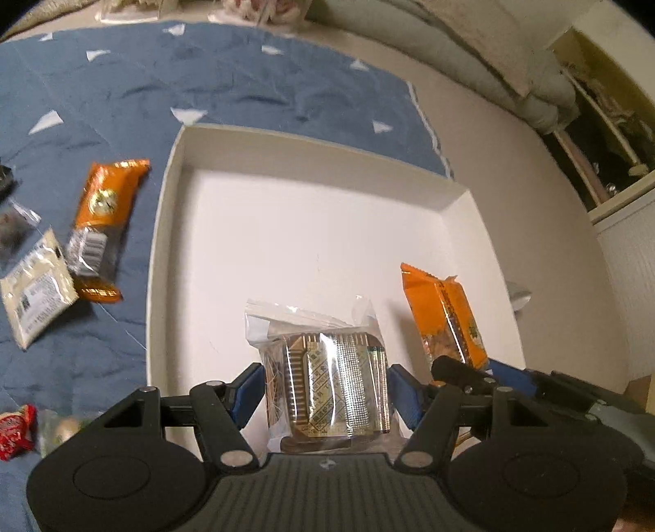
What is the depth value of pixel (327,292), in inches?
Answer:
9.9 inches.
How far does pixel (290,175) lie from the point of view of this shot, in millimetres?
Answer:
274 millimetres.
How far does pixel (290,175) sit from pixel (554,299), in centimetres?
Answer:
54.3 centimetres.
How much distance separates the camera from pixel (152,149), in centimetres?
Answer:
22.9 centimetres.
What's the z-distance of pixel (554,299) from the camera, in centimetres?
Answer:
48.5 centimetres.
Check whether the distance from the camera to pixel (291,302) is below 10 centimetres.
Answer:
No.
